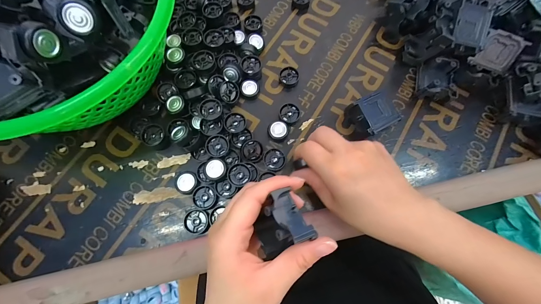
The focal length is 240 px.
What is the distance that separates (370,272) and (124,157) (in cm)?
36.0

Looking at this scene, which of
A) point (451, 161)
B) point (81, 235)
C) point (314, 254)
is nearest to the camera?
point (314, 254)

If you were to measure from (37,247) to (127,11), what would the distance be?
0.25 meters

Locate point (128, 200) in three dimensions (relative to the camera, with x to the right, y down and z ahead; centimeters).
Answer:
(-14.9, 5.1, 25.5)

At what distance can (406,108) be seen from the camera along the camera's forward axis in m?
0.29

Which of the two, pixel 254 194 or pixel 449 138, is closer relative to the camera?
pixel 254 194

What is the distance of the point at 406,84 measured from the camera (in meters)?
0.30

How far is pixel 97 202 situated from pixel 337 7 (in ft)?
1.24

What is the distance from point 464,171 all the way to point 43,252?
1.473 ft

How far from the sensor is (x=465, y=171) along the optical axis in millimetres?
271

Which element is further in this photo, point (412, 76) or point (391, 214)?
point (412, 76)

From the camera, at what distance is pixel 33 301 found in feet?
0.72

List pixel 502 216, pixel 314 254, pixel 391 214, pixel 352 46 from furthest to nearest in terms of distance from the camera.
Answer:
pixel 502 216
pixel 352 46
pixel 391 214
pixel 314 254

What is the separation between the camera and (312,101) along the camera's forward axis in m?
0.29

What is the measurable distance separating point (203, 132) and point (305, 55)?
0.16m

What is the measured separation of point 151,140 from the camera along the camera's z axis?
25.8 centimetres

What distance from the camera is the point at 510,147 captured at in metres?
0.28

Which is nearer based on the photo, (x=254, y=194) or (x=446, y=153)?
(x=254, y=194)

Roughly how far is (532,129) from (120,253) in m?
0.47

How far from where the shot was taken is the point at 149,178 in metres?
0.26

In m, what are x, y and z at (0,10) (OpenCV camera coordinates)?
(-0.193, -0.102, 0.174)

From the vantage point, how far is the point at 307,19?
0.33 metres

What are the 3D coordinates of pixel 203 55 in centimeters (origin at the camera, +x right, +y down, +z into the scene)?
(-7.3, -10.7, 26.7)
